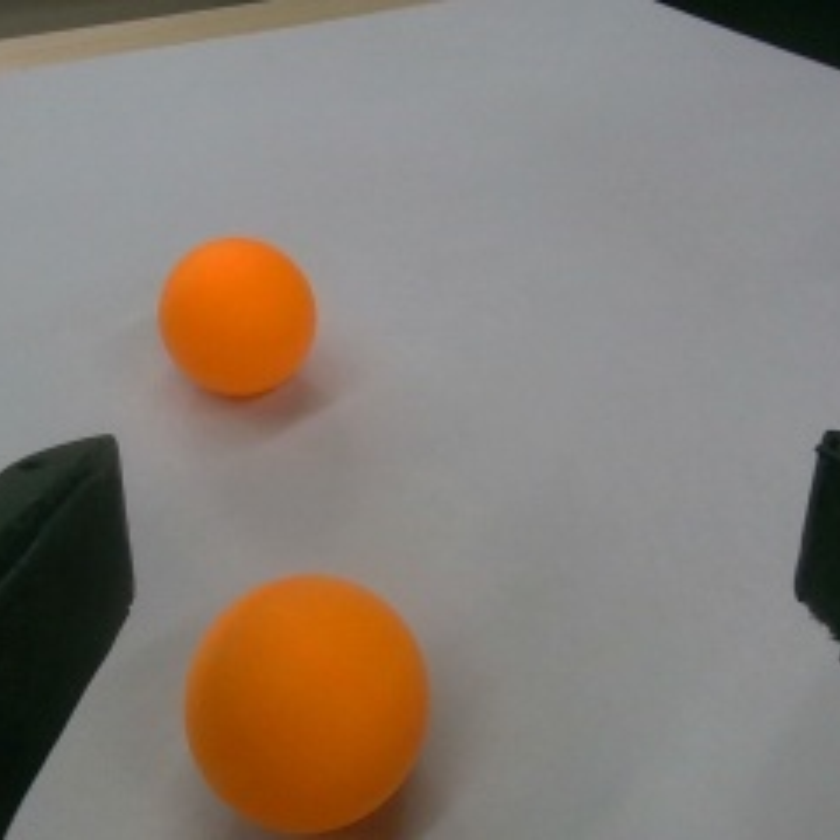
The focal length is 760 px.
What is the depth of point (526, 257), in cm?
27.1
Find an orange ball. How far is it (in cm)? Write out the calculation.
Location: (309, 680)
Endpoints: (187, 703), (428, 703)
Size in the image = 428 - 187 = 241 px
Actual size: about 3.8 cm
Depth = focal length * actual size / size in the image = 760 * 3.8 / 241 = 12.0 cm
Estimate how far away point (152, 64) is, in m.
0.360
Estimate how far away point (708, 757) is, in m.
0.147
